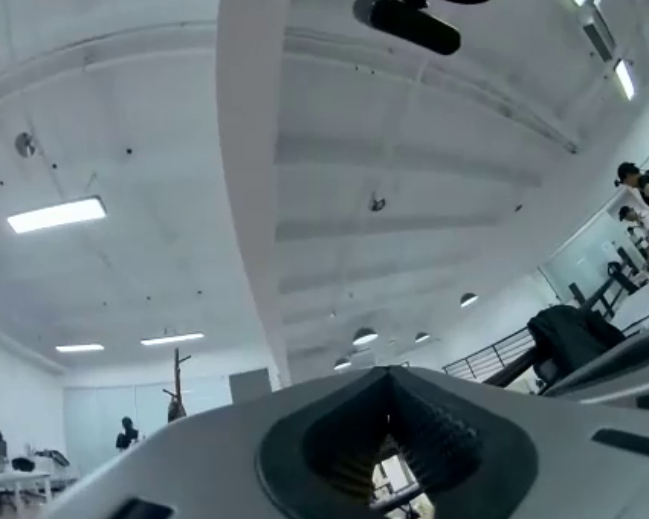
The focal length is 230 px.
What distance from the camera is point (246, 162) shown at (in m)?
0.924

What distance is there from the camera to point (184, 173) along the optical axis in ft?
7.630

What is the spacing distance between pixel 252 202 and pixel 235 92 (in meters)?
0.501

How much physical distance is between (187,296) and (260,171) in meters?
3.853

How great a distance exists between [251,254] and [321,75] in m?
1.557

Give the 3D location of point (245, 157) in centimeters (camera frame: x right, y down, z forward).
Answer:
(-33.3, -40.3, 90.6)

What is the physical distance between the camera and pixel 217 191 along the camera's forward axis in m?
2.610

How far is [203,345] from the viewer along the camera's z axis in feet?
16.172

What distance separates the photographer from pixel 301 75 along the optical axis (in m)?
1.648

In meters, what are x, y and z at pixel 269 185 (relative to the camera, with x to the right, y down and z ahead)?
(-0.260, -0.337, 1.061)

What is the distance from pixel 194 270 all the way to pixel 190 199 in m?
1.364

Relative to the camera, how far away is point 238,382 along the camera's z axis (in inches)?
173.52

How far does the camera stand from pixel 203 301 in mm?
4206

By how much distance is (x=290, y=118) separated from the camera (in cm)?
195.3

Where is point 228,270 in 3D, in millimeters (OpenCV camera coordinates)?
(-1535, 180, 3717)

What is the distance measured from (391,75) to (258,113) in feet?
5.115

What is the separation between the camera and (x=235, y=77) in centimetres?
64.7
